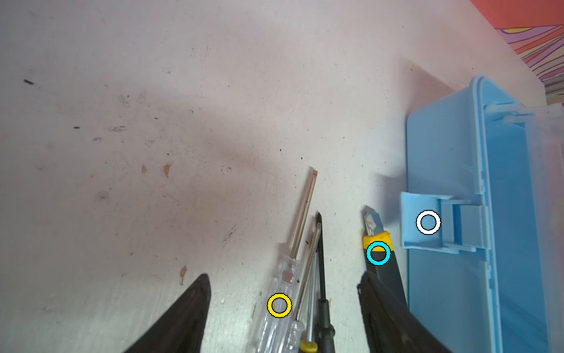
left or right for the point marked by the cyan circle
right
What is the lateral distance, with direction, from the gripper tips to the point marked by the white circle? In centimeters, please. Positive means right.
13.7
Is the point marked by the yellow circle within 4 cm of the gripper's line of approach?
No
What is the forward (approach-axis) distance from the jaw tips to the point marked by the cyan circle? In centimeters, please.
7.1
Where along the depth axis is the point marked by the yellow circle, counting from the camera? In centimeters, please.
14.5
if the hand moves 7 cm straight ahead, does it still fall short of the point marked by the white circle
Yes
